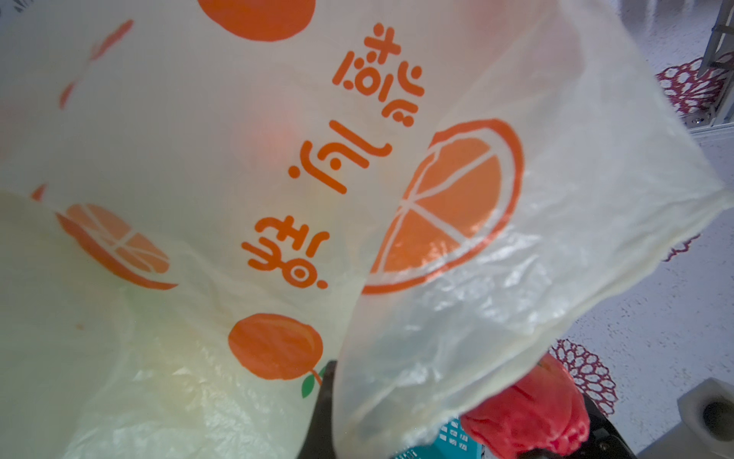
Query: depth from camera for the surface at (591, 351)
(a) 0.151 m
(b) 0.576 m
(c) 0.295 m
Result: (b) 0.576 m
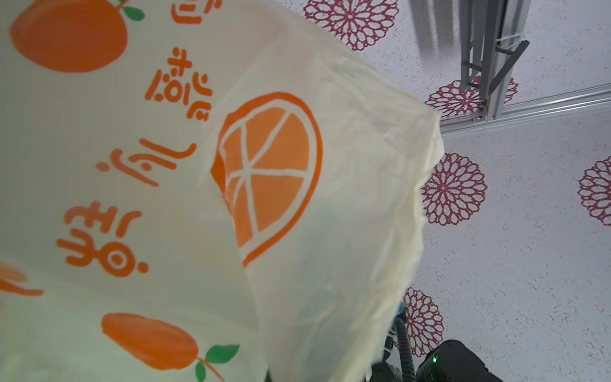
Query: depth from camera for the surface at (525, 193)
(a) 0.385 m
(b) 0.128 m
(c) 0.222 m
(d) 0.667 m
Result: (d) 0.667 m
